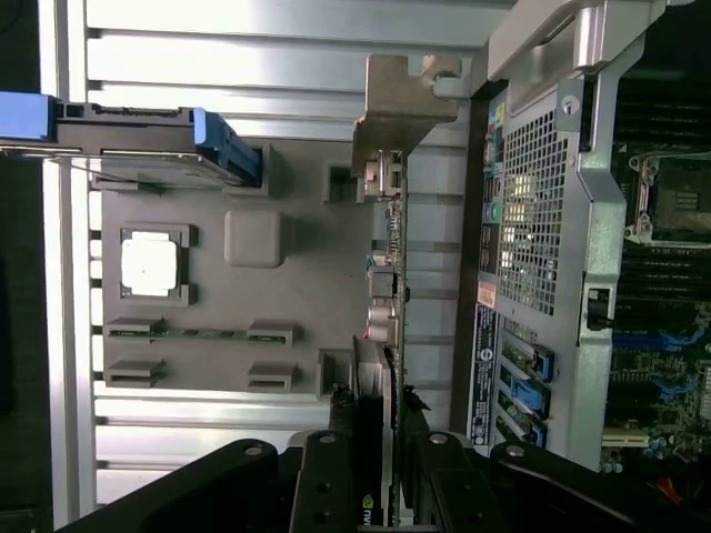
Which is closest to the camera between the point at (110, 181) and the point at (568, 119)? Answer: point at (568, 119)
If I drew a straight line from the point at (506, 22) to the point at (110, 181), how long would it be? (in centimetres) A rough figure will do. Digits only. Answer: 28
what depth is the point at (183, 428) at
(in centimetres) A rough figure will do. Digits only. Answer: 37
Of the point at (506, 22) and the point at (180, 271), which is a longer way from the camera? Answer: point at (180, 271)
